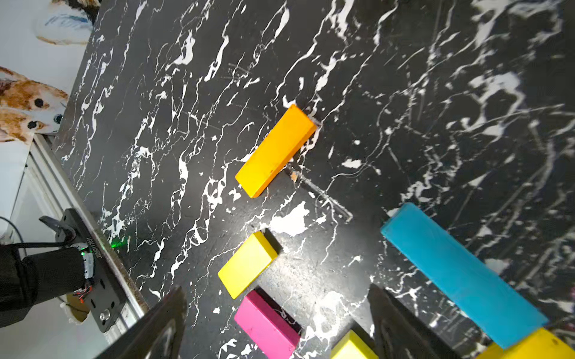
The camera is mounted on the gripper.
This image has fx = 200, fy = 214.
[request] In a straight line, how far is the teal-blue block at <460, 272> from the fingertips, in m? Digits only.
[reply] 0.122
